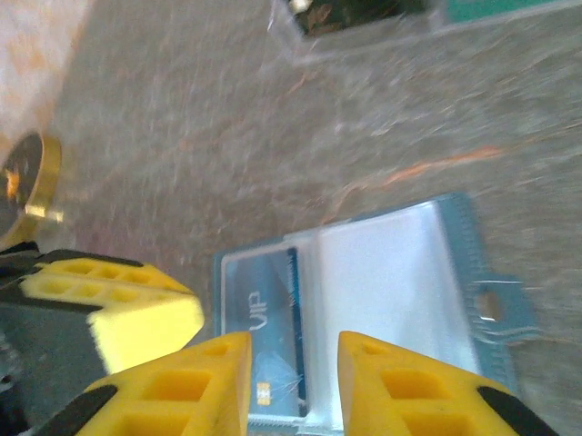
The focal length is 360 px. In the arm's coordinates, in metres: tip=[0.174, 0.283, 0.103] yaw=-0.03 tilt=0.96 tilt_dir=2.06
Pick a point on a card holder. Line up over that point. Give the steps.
Card holder: at (382, 281)
Where the gripper would land: (407, 343)
Gap right in the picture ~ -0.007 m
Gap up in the picture ~ 0.028 m
Picture right, in the arm's axes = (cos(yaw), sin(yaw)) = (cos(-0.03), sin(-0.03)) = (1.000, -0.030)
Picture up, in the arm's axes = (-sin(yaw), cos(yaw)) = (0.030, 1.000)
Move = gap right * picture right + gap up * picture up = -0.007 * (1.000, -0.030) + 0.028 * (0.030, 1.000) = (-0.006, 0.028) m
Goal = tip + move = (0.174, 0.283) + (-0.006, 0.028) = (0.168, 0.311) m
Distance to move = sqrt((-0.006)**2 + 0.028**2) = 0.029 m
Lined up already (within 0.02 m)? 0.029 >= 0.02, so no
